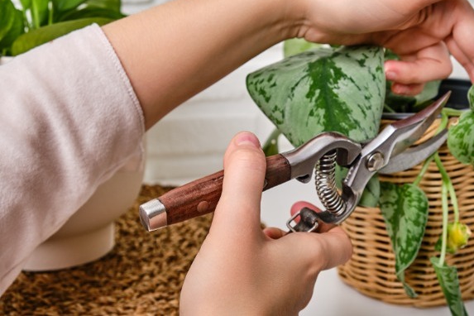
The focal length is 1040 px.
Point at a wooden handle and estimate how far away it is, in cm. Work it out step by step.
Location: (212, 192)
Edges: (165, 208), (289, 165)
Apparent span = sqrt((289 - 165)^2 + (208 - 165)^2) = 131 px
Actual span: about 6.9 cm
Depth = focal length * actual span / apparent span = 1040 * 6.9 / 131 = 54.8 cm
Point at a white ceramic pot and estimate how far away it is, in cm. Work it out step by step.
Location: (92, 222)
Edges: (47, 269), (145, 156)
Apparent span = sqrt((145 - 47)^2 + (269 - 156)^2) = 150 px
Actual span: about 11.0 cm
Depth = focal length * actual span / apparent span = 1040 * 11.0 / 150 = 76.3 cm
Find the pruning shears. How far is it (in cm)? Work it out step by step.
Location: (303, 169)
Edges: (141, 221), (447, 136)
Apparent span = sqrt((447 - 141)^2 + (221 - 136)^2) = 318 px
Actual span: about 18.3 cm
Depth = focal length * actual span / apparent span = 1040 * 18.3 / 318 = 59.8 cm
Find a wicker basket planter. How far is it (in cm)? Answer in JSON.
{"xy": [421, 272], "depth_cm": 70.4}
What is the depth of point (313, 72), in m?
0.664
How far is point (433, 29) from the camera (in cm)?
70.4
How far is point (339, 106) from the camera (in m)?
0.643
